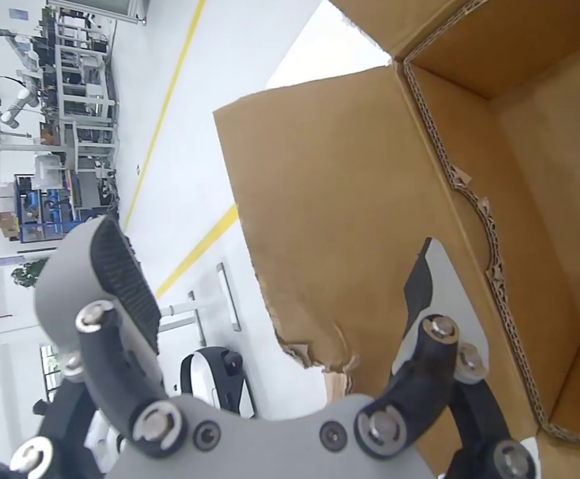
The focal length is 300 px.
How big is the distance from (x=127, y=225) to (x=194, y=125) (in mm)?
2807

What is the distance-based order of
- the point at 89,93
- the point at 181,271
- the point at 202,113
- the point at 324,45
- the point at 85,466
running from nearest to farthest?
the point at 85,466 < the point at 324,45 < the point at 202,113 < the point at 181,271 < the point at 89,93

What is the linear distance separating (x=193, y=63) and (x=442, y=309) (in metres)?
2.447

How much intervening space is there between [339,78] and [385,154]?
0.057 m

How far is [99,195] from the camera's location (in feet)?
15.380

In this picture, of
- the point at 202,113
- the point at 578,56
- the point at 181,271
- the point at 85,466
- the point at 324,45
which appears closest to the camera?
the point at 85,466

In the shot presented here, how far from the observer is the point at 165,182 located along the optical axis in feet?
9.081

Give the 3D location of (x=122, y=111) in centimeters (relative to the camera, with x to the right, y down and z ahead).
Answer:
(-229.0, -174.3, 381.6)

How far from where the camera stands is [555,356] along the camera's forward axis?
0.628ft

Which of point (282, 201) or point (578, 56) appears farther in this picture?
point (578, 56)

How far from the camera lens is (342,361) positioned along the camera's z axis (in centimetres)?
14.8

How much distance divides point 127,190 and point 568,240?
4.598m

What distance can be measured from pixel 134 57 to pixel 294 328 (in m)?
4.017

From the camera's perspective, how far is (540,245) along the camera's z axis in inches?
8.99

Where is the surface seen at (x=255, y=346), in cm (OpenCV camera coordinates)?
(-21.7, 66.3, 186.7)

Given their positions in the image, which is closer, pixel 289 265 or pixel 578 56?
pixel 289 265

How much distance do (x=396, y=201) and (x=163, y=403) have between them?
149 millimetres

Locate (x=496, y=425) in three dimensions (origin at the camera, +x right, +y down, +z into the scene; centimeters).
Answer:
(5.0, 4.5, 7.3)

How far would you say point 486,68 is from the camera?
0.701 ft

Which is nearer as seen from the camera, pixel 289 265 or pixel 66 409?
pixel 66 409

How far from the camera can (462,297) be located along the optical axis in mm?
95

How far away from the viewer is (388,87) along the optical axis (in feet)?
0.607

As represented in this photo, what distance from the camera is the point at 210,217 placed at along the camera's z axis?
6.949ft
